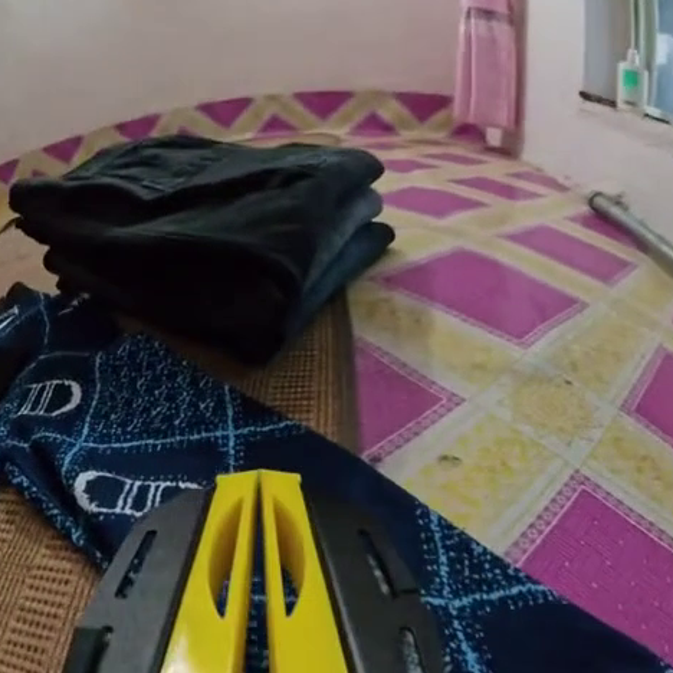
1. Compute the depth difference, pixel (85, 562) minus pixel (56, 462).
Around -39 mm, I think.
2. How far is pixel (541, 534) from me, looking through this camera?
Pixel (541, 534) sits about 204 mm away.
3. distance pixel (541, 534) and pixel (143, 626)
roughly 225 mm
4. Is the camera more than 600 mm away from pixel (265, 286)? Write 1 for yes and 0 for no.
0
